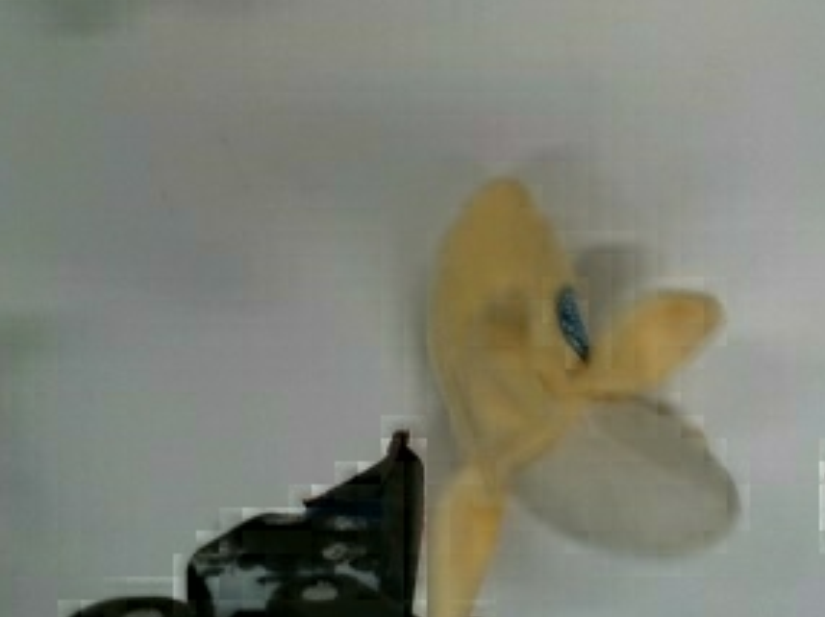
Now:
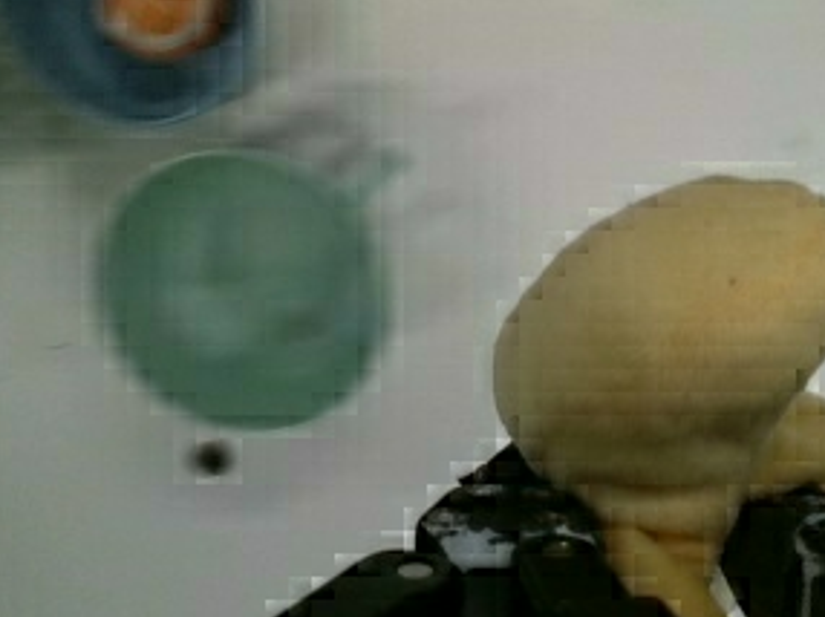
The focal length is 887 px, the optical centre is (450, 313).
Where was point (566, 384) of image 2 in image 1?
moved
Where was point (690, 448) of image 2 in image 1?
moved
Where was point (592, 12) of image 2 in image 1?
out of view
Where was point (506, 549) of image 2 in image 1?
on the gripper
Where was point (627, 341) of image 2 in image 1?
out of view
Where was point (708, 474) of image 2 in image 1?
moved
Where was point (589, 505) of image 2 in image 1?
on the gripper
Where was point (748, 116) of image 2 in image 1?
out of view
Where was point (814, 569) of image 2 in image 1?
on the gripper
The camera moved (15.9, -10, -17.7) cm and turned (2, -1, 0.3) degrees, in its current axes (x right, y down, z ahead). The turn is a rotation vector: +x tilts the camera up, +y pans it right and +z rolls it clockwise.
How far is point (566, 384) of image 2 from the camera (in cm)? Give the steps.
Match in image 1: it moved, so can't triangulate
Depth by eye ≈ 14.0 cm
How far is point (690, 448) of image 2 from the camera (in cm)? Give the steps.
Match in image 1: it moved, so can't triangulate
Depth by eye ≈ 13.5 cm
